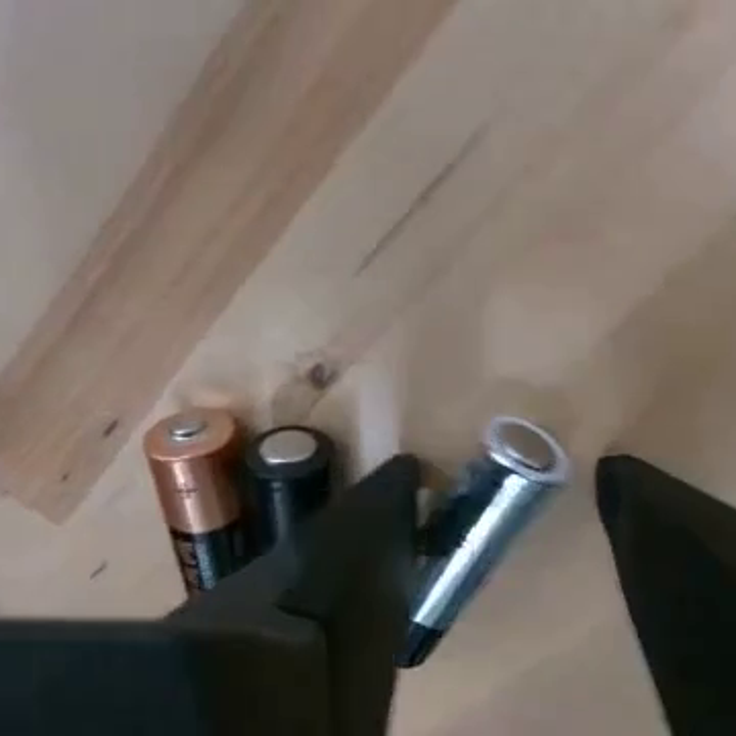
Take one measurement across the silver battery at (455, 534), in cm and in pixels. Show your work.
True span ≈ 1.3 cm
Endpoints: (429, 514), (495, 566)
Apparent span = sqrt((495 - 429)^2 + (566 - 514)^2) = 84 px
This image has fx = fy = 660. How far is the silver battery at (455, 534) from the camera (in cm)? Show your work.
Depth = focal length * true span / apparent span = 660 * 1.3 / 84 = 10.2 cm
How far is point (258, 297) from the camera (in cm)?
9.5
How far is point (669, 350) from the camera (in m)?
0.092
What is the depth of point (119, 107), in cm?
8.3
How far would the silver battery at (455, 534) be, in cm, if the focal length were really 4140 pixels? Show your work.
Depth = focal length * true span / apparent span = 4140 * 1.3 / 84 = 64.1 cm
